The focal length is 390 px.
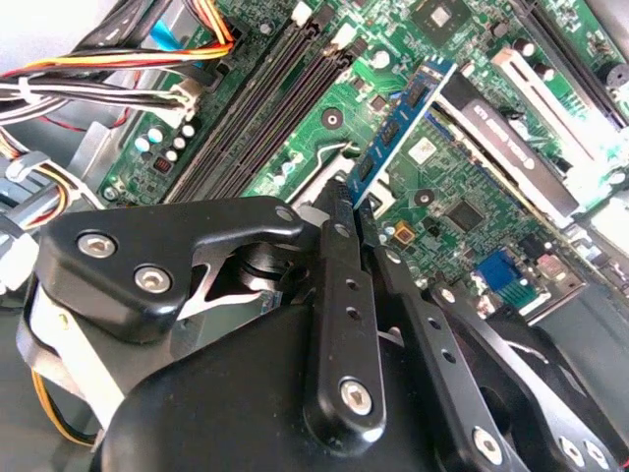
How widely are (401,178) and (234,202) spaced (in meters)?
0.150

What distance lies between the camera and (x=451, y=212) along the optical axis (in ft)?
0.810

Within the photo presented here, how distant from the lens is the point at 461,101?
0.143 metres

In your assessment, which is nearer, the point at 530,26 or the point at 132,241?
the point at 132,241

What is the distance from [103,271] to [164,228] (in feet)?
0.064

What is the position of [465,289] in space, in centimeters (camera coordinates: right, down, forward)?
(10.6, 3.9, 27.0)

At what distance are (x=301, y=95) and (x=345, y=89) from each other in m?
0.024

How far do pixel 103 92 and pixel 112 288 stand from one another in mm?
127

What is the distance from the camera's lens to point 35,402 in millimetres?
226

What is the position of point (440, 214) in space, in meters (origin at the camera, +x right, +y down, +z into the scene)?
(0.082, -0.011, 0.249)

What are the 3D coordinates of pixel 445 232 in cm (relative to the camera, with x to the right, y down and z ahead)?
(8.7, 0.0, 25.6)

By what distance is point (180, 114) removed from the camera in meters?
0.190

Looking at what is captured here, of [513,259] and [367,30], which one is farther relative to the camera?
[513,259]

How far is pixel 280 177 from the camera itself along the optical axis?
22.7 centimetres

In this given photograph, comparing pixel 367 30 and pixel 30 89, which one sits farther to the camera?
pixel 367 30

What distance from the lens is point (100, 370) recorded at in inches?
2.56

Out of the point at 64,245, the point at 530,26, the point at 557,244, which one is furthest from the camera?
the point at 557,244

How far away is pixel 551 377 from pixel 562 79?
0.489 ft

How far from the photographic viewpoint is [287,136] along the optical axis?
0.216 m

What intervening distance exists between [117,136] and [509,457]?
0.787ft

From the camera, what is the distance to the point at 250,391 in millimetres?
64

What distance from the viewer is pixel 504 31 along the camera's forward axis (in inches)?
7.48

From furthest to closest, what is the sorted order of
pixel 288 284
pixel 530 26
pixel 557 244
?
1. pixel 557 244
2. pixel 530 26
3. pixel 288 284
